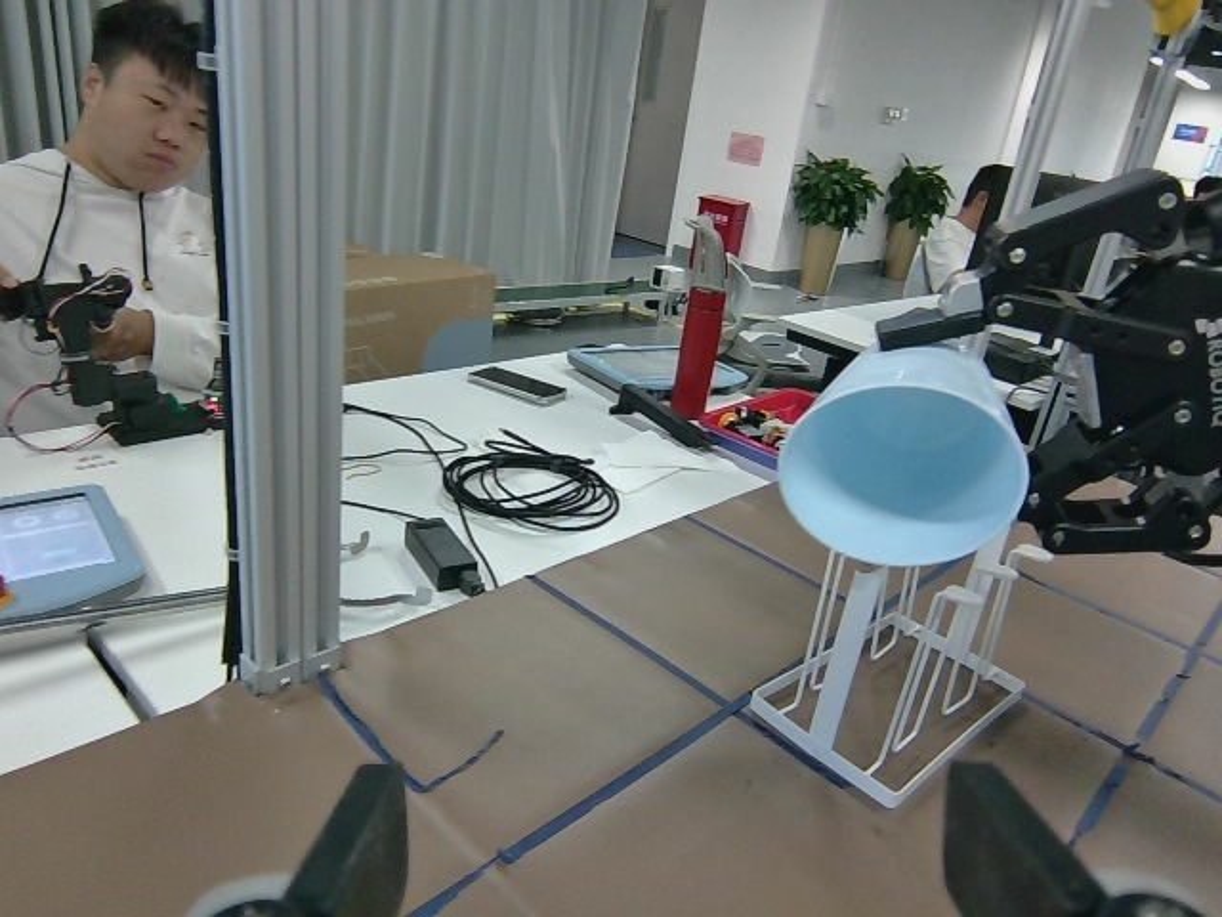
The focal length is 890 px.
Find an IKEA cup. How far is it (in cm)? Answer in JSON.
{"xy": [902, 469], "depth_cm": 38.7}
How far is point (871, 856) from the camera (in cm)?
58.1
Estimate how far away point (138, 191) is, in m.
1.425
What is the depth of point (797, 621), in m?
0.831
